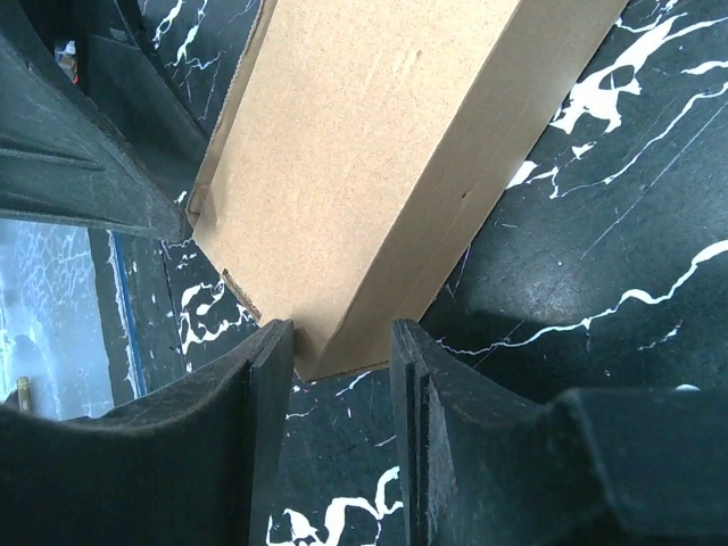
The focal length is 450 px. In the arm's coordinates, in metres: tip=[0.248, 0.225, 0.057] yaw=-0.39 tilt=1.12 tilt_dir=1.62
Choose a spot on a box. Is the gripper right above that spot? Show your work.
Box: pixel (375, 159)
Spot straight below the gripper: (340, 327)
Gap right in the image ~ 0.024 m
Gap up in the image ~ 0.049 m
Image right, in the arm's axes = (cos(yaw), sin(yaw)) = (cos(-0.39), sin(-0.39)) = (0.925, -0.380)
Image up, in the arm's axes = (-sin(yaw), cos(yaw)) = (0.380, 0.925)
Move = gap right * image right + gap up * image up = 0.024 * (0.925, -0.380) + 0.049 * (0.380, 0.925) = (0.041, 0.036) m
Target = tip + move = (0.248, 0.225) + (0.041, 0.036) = (0.289, 0.261) m
Length of the move = sqrt(0.041**2 + 0.036**2) = 0.055 m
Lined up (within 0.02 m)? 0.055 >= 0.02, so no
